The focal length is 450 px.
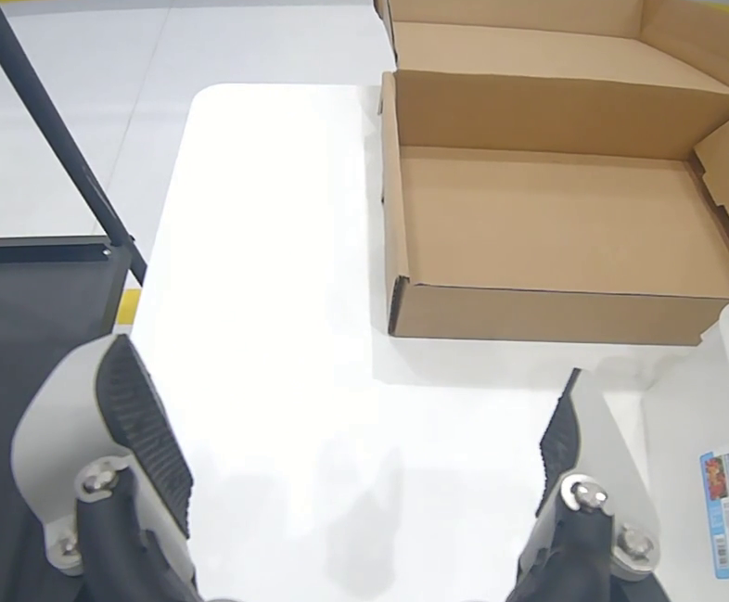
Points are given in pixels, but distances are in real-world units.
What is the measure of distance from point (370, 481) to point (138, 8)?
204.9 cm

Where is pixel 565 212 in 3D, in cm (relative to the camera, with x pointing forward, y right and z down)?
(40.0, 17.0, -7.4)

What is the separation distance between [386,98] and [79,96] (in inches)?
55.77

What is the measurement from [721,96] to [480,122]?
0.674ft

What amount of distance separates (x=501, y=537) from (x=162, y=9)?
205.4cm

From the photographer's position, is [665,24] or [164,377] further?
[665,24]

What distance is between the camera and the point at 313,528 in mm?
243

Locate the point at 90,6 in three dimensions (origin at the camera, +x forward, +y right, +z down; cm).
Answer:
(169.7, -105.6, -114.6)

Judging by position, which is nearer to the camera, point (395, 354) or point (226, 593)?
point (226, 593)

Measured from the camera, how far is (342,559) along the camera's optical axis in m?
0.236

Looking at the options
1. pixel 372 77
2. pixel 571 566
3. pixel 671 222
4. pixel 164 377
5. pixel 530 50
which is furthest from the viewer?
pixel 372 77

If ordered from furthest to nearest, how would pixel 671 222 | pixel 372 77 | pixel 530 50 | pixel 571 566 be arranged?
pixel 372 77 > pixel 530 50 > pixel 671 222 > pixel 571 566

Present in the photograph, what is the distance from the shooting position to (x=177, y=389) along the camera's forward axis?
28.1 centimetres

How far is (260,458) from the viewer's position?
0.262 m

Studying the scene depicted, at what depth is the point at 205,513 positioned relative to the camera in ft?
0.794

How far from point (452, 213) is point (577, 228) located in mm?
105

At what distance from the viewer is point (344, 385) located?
0.294 m

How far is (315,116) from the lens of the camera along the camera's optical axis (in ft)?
1.447

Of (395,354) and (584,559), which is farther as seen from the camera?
(395,354)

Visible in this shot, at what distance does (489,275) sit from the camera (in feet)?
1.163

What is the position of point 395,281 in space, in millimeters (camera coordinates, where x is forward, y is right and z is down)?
(270, 18, -11)

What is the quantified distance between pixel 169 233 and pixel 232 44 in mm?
1468

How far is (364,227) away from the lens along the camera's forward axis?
0.369m
